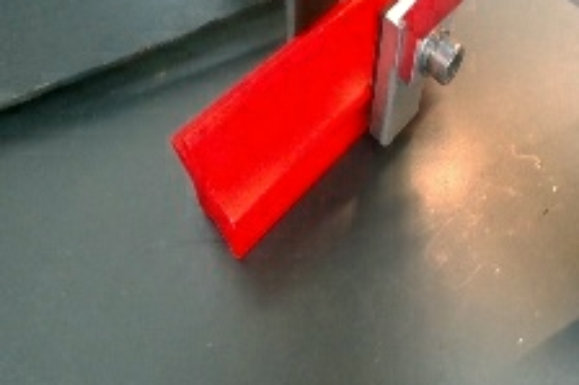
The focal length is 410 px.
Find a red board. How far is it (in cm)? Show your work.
Pixel: (252, 153)
Edges: (277, 54), (357, 135)
Apparent span = √((357 - 277)² + (135 - 54)²) = 114 px
Actual span ≈ 3.5 cm
Distance = focal length · actual span / apparent span = 410 · 3.5 / 114 = 12.6 cm
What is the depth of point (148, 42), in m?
0.165
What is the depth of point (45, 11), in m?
0.156
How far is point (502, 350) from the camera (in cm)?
10.7
